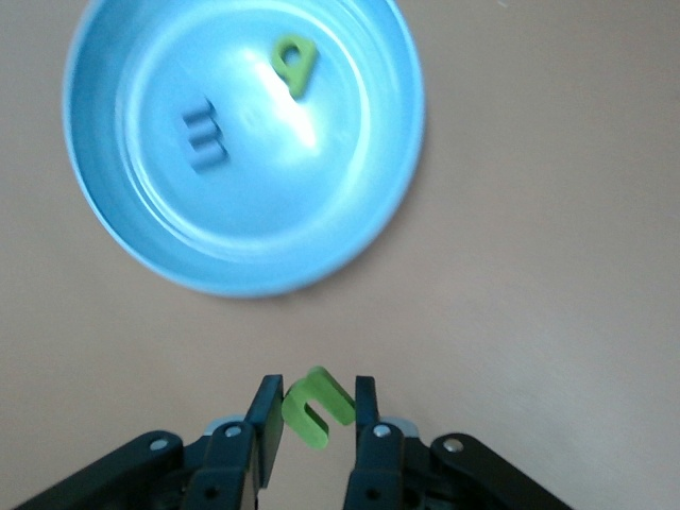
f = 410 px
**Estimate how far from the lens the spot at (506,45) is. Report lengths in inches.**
approximately 9.1 in

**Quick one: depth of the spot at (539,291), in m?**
approximately 0.239 m

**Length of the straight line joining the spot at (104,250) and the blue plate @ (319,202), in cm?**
approximately 14.1 cm

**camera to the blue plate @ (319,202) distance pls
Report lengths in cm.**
approximately 24.1 cm

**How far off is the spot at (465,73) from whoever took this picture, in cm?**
approximately 23.5 cm

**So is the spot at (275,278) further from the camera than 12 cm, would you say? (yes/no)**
yes

